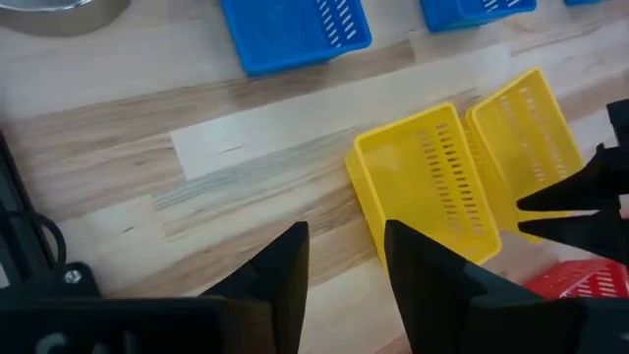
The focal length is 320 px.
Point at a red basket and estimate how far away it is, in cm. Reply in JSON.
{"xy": [593, 278], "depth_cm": 38.5}
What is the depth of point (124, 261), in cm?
24.5
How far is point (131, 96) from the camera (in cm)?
25.3
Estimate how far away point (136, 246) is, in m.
0.249
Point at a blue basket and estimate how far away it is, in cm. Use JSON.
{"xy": [291, 33], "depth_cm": 30.1}
